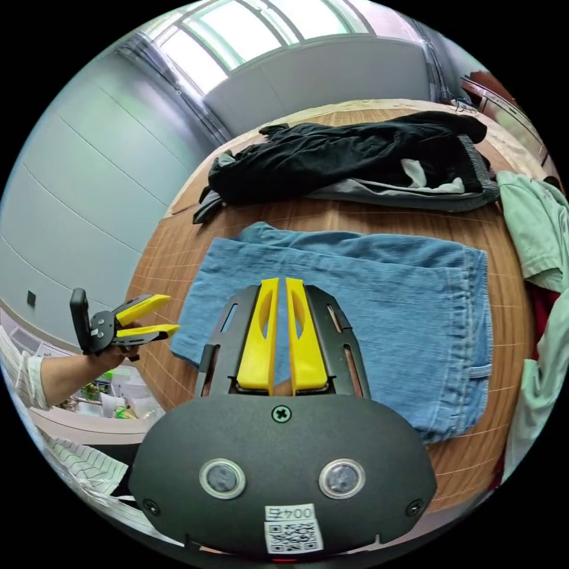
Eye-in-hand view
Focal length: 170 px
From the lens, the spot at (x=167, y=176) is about 141.3 cm away.
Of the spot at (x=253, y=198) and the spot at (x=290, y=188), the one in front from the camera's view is the spot at (x=290, y=188).
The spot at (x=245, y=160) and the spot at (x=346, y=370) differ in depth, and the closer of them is the spot at (x=346, y=370).
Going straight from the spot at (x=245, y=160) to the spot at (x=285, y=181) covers 13.5 cm.
